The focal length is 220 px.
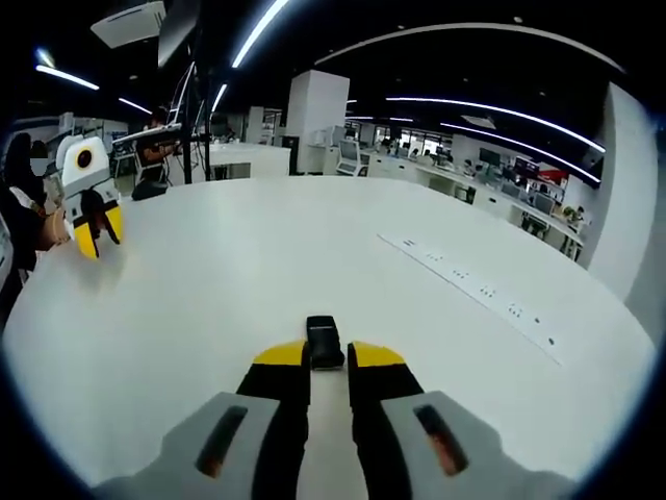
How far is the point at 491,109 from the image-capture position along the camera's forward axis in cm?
303.2

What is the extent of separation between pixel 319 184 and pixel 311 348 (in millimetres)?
499

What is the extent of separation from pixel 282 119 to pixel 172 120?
17.026 feet

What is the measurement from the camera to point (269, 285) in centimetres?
18.3

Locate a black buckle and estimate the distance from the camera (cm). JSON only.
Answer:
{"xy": [325, 343], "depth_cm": 12.8}

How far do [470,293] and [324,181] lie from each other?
1.674ft

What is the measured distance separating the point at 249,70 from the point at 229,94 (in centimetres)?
82.4

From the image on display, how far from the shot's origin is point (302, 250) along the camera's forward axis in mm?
245

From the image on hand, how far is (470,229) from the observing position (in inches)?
16.05

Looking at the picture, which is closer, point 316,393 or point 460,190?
point 316,393

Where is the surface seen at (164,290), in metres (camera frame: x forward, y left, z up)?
(0.151, 0.151, -0.038)

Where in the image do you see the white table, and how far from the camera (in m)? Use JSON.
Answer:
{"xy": [260, 260], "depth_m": 0.215}

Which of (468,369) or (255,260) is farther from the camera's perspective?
(255,260)

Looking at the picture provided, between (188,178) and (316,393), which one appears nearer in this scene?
(316,393)

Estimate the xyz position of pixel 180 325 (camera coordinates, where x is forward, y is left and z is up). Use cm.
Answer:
(12.4, 11.2, -5.7)

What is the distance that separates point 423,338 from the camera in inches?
5.75

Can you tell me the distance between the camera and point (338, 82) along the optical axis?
4.171 m

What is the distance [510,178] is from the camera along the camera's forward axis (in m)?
3.469

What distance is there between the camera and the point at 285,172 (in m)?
2.063
